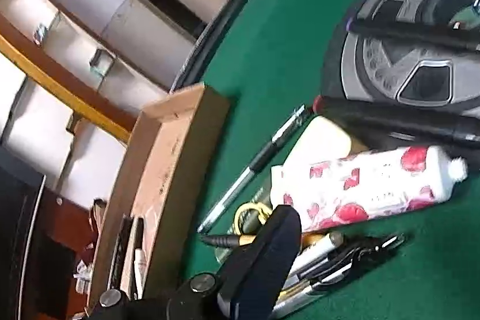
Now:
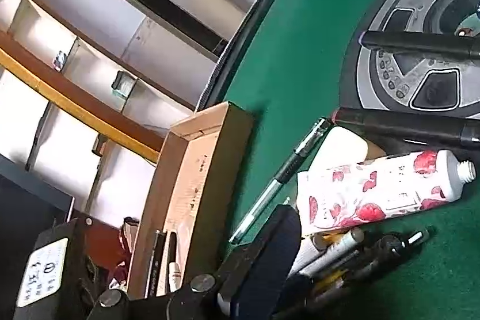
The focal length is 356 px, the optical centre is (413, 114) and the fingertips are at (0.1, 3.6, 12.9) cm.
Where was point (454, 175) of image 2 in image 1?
[445, 174]
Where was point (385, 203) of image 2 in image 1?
[369, 202]
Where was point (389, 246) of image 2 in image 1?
[363, 250]
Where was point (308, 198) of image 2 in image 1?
[283, 195]
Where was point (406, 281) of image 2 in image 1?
[384, 285]
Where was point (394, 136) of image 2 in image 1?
[380, 129]
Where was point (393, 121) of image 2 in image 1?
[379, 113]
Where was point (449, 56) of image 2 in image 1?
[443, 48]
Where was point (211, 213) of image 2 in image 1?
[180, 199]
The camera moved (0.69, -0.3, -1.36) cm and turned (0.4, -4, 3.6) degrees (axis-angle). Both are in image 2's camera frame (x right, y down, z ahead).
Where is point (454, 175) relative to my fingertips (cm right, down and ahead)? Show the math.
Same point in image 1: (445, 174)
Lens distortion: small
With the camera's turn undone = (445, 174) rotated by (-0.4, 4, -3.6) degrees = (474, 174)
Shift in x = 474 - 454 = 20 px
Pixels from centre = 474 - 413 = 61 px
Depth = (focal length · move right - pixels from centre · move ahead) / shift = (356 · 0.69 - 61 · (-1.36)) / 20 = (245.64 - (-82.96)) / 20 = 328.6 / 20 = 16.4 cm
Right of the camera = (x - centre x) · depth / focal length = (454 - 413) · 16.4 / 356 = 1.9 cm
Down from the camera = (y - centre y) · depth / focal length = (175 - 114) · 16.4 / 356 = 2.8 cm
From the fingertips = (right, down, depth) - fingertips = (1.9, 2.8, 16.4) - (0.1, 3.6, 12.9) = (1.8, -0.8, 3.5) cm
Would the fingertips close on that exact spot? no
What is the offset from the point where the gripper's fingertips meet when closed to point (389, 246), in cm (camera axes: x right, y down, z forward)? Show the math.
Same point in image 1: (363, 250)
Lens distortion: small
With the camera's turn undone = (363, 250) rotated by (-0.4, 4, -3.6) degrees = (397, 254)
Shift in x = 397 - 389 = 8 px, too small to triangulate
Depth by eye ≈ 17.3 cm
Right of the camera ≈ -1.2 cm
Down from the camera ≈ 6.8 cm
From the fingertips = (right, down, depth) - fingertips = (-1.2, 6.8, 17.3) - (0.1, 3.6, 12.9) = (-1.3, 3.2, 4.4) cm
Would the fingertips close on that exact spot? no
